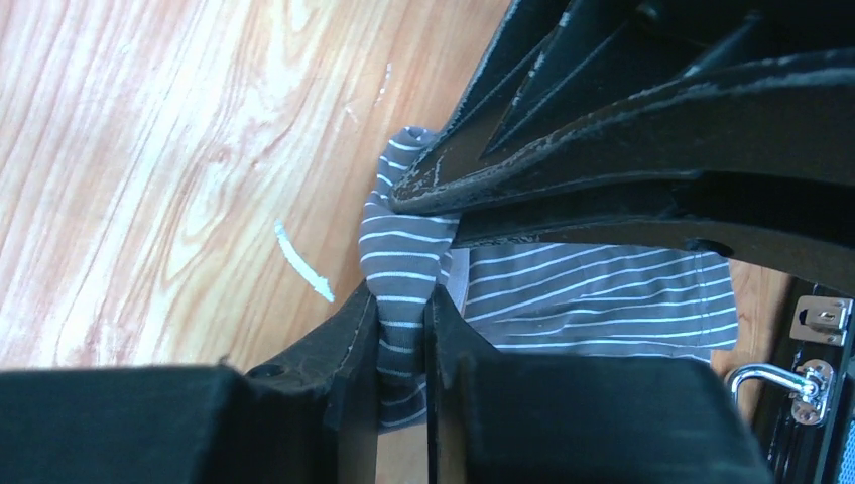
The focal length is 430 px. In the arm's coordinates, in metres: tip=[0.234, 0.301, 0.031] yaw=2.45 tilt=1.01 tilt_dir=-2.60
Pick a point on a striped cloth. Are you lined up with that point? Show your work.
Striped cloth: at (557, 297)
Spot straight below the gripper: (386, 289)
Error right in the image ≈ 0.066 m
Error up in the image ≈ -0.005 m
Image right, in the arm's axes = (cos(yaw), sin(yaw)) = (cos(2.45), sin(2.45)) = (-0.770, 0.638)
Image up, in the arm's axes = (-sin(yaw), cos(yaw)) = (-0.638, -0.770)
Move = error right * image right + error up * image up = 0.066 * (-0.770, 0.638) + (-0.005) * (-0.638, -0.770) = (-0.048, 0.046) m
Goal = tip + move = (0.234, 0.301) + (-0.048, 0.046) = (0.186, 0.347) m
Length of the move = sqrt((-0.048)^2 + 0.046^2) = 0.066 m
Lined up (within 0.02 m)? 0.066 >= 0.02, so no
